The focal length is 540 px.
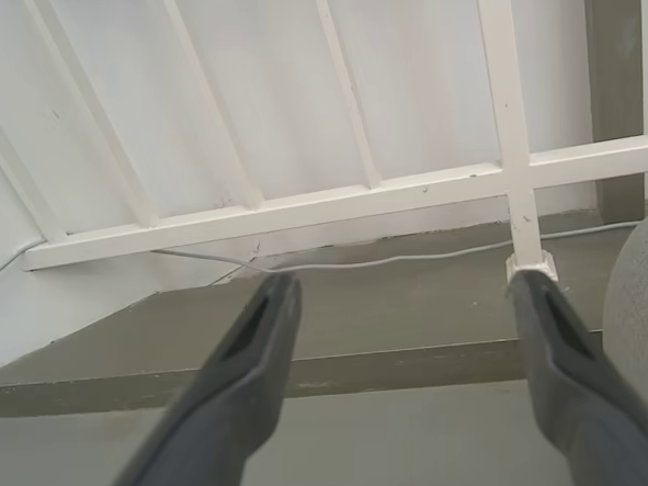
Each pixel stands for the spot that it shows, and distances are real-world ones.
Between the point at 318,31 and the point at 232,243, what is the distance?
43.7cm

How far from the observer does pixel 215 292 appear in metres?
1.051

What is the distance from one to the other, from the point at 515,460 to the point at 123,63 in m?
0.934

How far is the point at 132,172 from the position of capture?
0.880 meters

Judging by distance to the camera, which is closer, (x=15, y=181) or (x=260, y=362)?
(x=260, y=362)

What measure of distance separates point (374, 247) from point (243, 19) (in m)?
0.461

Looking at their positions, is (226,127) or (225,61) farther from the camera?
(225,61)

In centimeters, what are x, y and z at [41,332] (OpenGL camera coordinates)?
(-51.9, -16.7, -105.3)

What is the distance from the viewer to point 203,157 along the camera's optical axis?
3.594 feet

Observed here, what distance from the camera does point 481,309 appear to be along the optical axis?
0.744 m

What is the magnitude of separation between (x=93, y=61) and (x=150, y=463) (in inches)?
43.42

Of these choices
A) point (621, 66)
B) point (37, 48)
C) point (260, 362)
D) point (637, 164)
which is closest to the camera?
point (260, 362)

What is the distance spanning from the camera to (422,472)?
63.3 centimetres

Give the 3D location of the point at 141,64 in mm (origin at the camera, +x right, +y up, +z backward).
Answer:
(-330, 328, -1029)

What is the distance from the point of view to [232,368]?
0.083 m

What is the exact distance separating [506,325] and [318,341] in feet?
0.899

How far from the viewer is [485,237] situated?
91.5 cm

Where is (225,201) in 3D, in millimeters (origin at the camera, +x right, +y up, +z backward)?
(-198, 85, -1136)

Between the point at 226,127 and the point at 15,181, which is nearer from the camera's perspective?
the point at 226,127

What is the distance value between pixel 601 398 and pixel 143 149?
1.128m

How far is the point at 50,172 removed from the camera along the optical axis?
0.969 m

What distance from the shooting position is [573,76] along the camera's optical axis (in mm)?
849

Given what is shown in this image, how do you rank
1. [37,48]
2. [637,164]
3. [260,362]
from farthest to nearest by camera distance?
[37,48], [637,164], [260,362]
